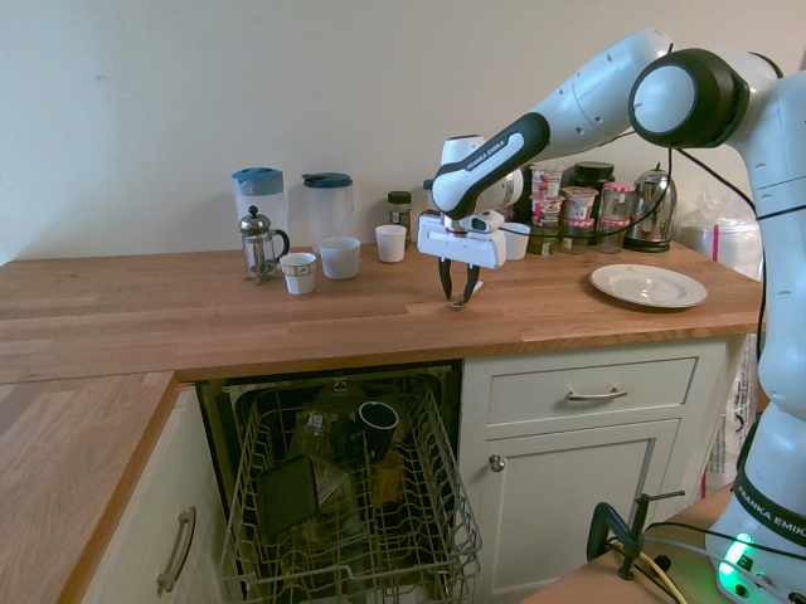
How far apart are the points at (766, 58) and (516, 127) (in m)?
0.304
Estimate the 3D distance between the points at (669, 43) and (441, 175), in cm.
37.5
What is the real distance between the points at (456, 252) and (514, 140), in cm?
33.9
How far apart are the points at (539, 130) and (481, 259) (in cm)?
34.5
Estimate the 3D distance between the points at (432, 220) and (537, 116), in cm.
37.9
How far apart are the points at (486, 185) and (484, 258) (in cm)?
23.4
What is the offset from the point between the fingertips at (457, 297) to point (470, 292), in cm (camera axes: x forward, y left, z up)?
-4.0, -2.3, 1.1
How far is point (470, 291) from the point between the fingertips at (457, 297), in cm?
4.9
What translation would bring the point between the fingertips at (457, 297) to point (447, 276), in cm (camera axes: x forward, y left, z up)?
-1.0, 2.3, 4.7
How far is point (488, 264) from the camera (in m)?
1.027
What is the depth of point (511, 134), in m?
0.757
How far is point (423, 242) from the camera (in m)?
1.106
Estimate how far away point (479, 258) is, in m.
1.034
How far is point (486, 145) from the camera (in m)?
0.796
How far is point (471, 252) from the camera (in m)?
1.040
